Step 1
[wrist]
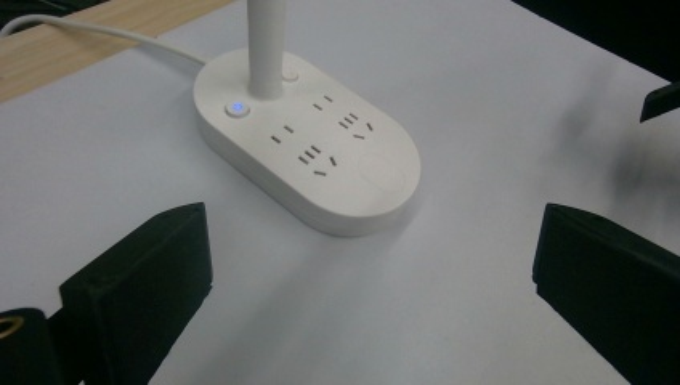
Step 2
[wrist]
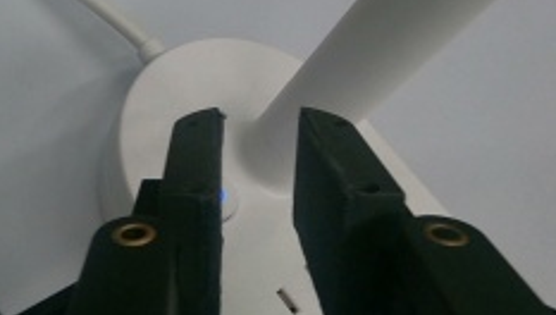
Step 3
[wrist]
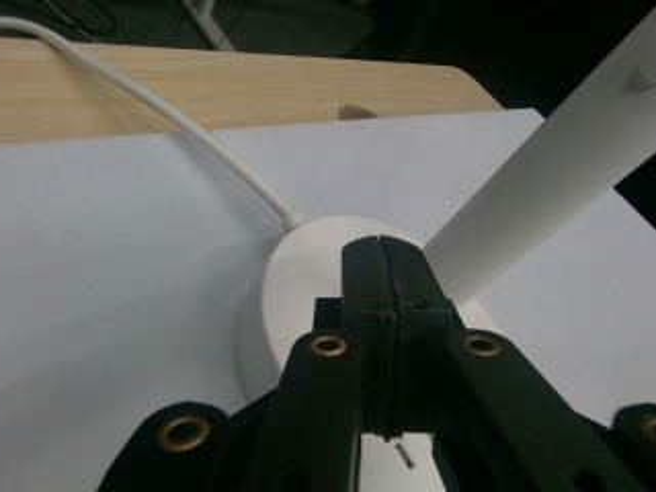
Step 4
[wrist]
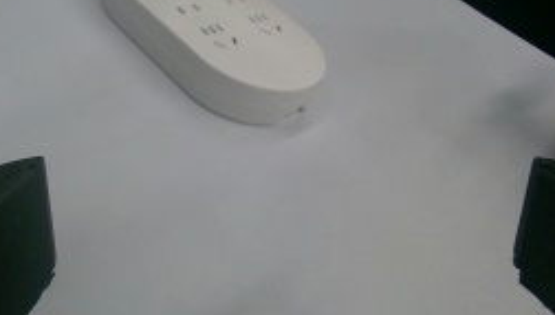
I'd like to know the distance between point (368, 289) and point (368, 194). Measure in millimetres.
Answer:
66mm
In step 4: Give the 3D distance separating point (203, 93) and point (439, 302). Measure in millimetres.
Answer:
173mm
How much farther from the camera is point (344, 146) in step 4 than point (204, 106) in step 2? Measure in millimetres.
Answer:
151mm
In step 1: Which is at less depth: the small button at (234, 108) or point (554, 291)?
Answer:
Point (554, 291)
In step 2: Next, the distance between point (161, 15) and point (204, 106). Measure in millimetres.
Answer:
75mm
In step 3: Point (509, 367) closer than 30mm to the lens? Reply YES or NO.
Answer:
NO
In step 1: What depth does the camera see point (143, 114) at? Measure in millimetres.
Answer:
259mm
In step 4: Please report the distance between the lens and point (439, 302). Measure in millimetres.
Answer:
257mm
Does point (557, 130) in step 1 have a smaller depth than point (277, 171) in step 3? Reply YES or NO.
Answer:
NO
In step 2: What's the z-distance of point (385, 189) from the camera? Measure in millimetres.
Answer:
79mm
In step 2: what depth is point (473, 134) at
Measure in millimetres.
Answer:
284mm
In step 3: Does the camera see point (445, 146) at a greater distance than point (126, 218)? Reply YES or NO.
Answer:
YES
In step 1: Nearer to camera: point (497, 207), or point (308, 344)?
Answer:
Point (308, 344)
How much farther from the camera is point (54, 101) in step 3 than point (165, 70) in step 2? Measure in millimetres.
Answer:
53mm
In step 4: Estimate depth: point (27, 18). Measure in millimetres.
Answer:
287mm
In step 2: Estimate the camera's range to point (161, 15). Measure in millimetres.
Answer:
221mm
